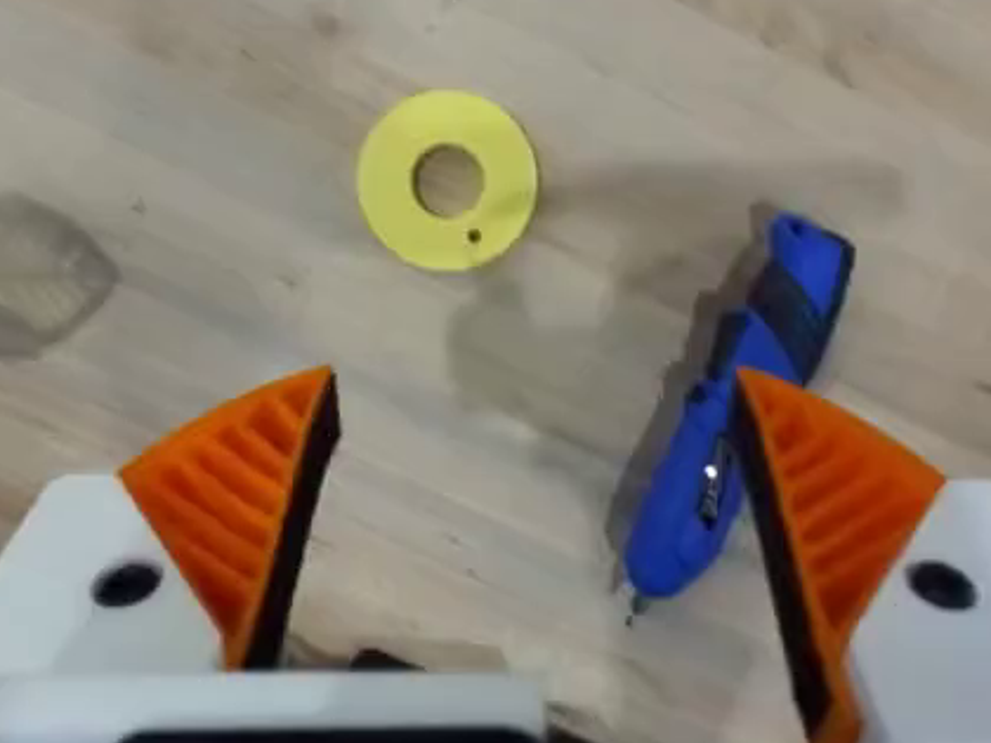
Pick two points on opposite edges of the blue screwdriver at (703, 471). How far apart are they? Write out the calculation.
Real size ≈ 22.6 cm
Endpoints: (628, 618), (827, 229)
Apparent size = √((827 − 628)² + (618 − 229)²) = 437 px
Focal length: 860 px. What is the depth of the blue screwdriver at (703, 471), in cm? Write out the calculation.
Depth = focal length × real size / apparent size = 860 × 22.6 / 437 = 44.5 cm
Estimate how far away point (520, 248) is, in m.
0.446
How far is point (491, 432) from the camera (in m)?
0.463
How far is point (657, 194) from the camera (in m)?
0.440
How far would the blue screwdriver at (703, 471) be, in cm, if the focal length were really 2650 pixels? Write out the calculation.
Depth = focal length × real size / apparent size = 2650 × 22.6 / 437 = 137.0 cm
